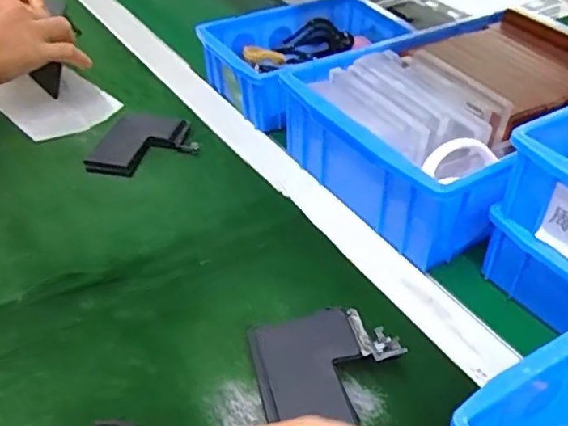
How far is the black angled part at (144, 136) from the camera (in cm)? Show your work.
Edges: (83, 162), (189, 124)
Physical size ≈ 10.6 cm
Size in pixels = √((189 − 83)² + (162 − 124)²) = 113 px
Focal length ≈ 590 px
Distance = focal length × physical size ÷ size in pixels = 590 × 10.6 ÷ 113 = 55.3 cm
